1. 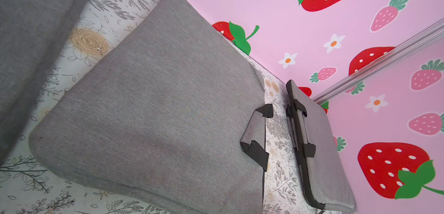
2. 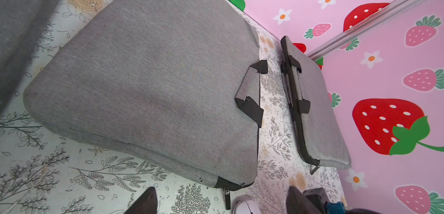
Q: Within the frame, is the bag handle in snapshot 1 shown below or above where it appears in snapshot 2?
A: below
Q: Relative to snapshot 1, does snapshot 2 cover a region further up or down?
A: down
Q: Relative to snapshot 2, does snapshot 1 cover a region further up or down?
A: up
